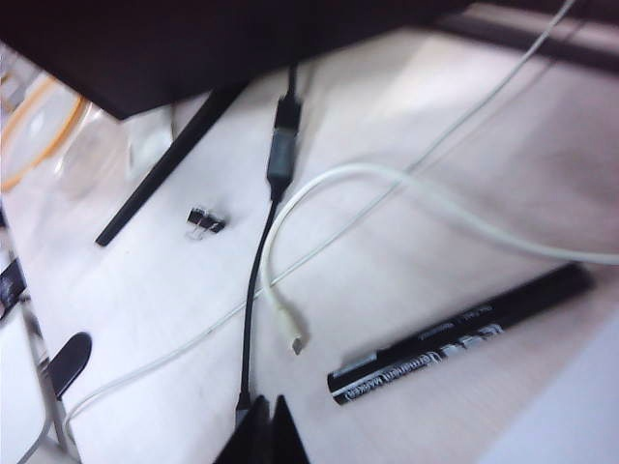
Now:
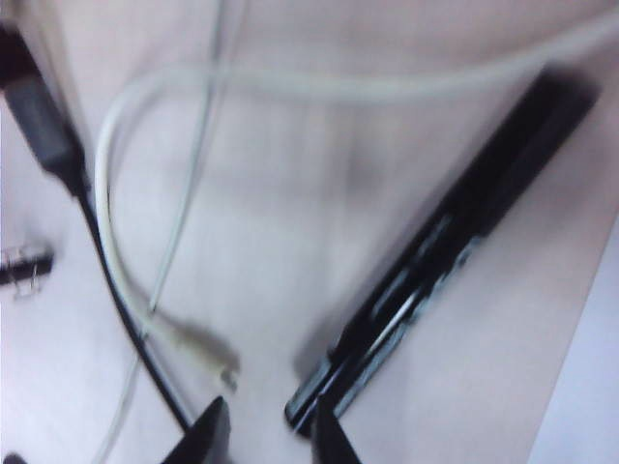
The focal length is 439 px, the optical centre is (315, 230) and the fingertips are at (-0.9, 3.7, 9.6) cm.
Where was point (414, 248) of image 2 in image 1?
[459, 314]
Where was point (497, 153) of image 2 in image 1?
[530, 287]
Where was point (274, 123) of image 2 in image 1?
[414, 221]
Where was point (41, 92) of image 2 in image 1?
[292, 140]
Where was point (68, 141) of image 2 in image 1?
[288, 171]
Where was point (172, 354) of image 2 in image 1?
[268, 315]
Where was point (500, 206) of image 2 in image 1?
[519, 315]
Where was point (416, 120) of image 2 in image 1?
[496, 256]
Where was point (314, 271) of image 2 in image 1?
[389, 308]
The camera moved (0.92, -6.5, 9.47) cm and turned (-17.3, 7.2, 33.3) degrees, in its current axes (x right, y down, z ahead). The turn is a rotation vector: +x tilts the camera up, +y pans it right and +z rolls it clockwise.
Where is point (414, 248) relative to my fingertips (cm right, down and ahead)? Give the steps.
Match in image 1: (459, 314)
Lens distortion: small
With the camera's turn undone = (459, 314) rotated by (17.3, -7.2, -33.3) degrees = (389, 111)
Parallax in y = 111 - 248 = -137 px
Pixels from centre = 111 - 230 = -119 px
Depth = (focal length * move down - pixels from centre * move ahead) / parallax = (439 * (-6.5) - (-119) * 9.47) / (-137) = (-2853.5 - (-1126.93)) / (-137) = -1726.57 / (-137) = 12.6 cm
Right of the camera = (x - centre x) * depth / focal length = (414 - 315) * 12.6 / 439 = 2.8 cm
Down from the camera = (y - centre y) * depth / focal length = (248 - 230) * 12.6 / 439 = 0.5 cm
Offset = (right, down, depth) - fingertips = (2.8, 0.5, 12.6) - (-0.9, 3.7, 9.6) = (3.7, -3.2, 3.0) cm
Between the fingers? no
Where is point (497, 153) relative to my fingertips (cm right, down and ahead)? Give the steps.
Match in image 1: (530, 287)
Lens distortion: small
With the camera's turn undone = (530, 287) rotated by (17.3, -7.2, -33.3) degrees = (434, 49)
Parallax in y = 49 - 153 = -104 px
Pixels from centre = 49 - 230 = -181 px
Depth = (focal length * move down - pixels from centre * move ahead) / parallax = (439 * (-6.5) - (-181) * 9.47) / (-104) = (-2853.5 - (-1714.07)) / (-104) = -1139.43 / (-104) = 11.0 cm
Right of the camera = (x - centre x) * depth / focal length = (497 - 315) * 11.0 / 439 = 4.6 cm
Down from the camera = (y - centre y) * depth / focal length = (153 - 230) * 11.0 / 439 = -1.9 cm
Offset = (right, down, depth) - fingertips = (4.6, -1.9, 11.0) - (-0.9, 3.7, 9.6) = (5.5, -5.6, 1.4) cm
Between the fingers? no
